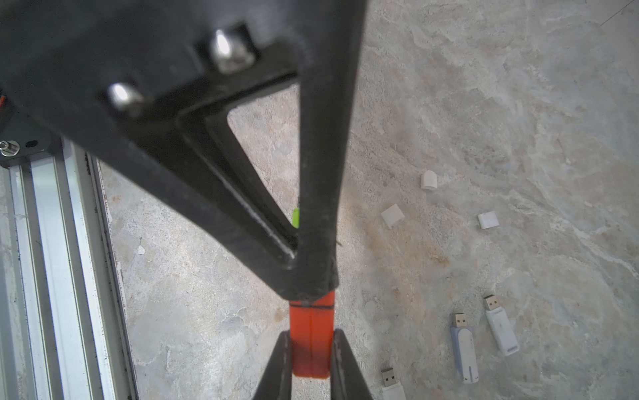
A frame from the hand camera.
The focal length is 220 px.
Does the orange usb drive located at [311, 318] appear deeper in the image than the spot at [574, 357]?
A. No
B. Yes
A
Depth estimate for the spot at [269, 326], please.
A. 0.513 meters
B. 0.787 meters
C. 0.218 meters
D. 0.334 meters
C
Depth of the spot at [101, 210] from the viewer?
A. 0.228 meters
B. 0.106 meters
A
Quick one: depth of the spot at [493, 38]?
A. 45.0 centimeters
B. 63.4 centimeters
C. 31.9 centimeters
C
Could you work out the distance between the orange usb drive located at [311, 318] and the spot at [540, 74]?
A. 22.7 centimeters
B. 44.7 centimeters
B
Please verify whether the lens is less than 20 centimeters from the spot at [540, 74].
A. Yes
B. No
B
